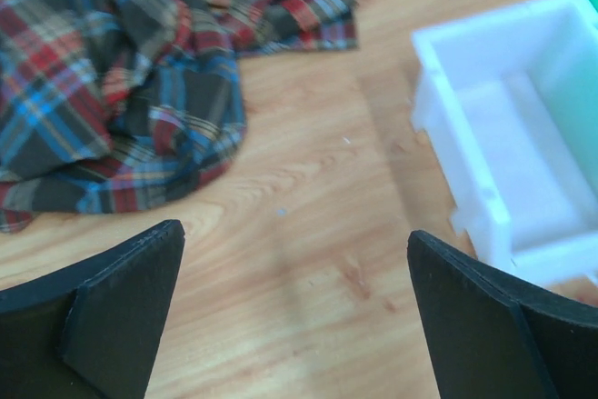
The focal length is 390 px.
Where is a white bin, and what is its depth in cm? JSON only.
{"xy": [542, 116], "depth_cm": 31.9}
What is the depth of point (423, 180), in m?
0.32
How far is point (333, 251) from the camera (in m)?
0.31
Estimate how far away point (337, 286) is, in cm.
29.6
